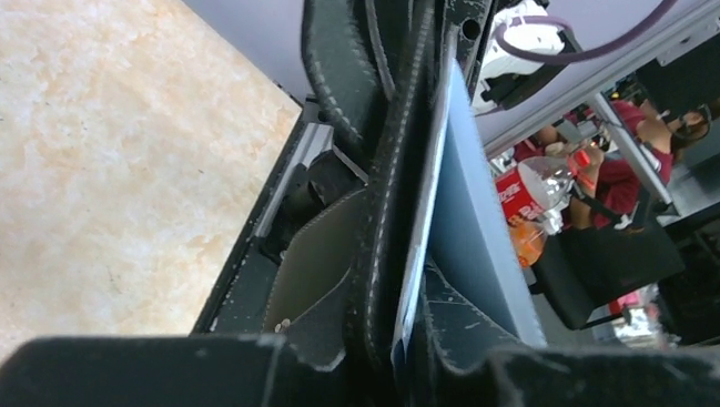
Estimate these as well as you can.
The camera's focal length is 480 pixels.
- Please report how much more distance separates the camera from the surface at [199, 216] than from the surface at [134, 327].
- 118mm.
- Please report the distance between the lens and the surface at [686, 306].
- 4203mm.
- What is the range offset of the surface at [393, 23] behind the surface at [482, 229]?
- 69mm.
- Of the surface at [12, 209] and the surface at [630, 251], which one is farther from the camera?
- The surface at [630, 251].
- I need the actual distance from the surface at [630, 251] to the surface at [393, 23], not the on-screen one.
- 2798mm.
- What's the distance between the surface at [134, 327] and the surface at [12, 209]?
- 158mm.
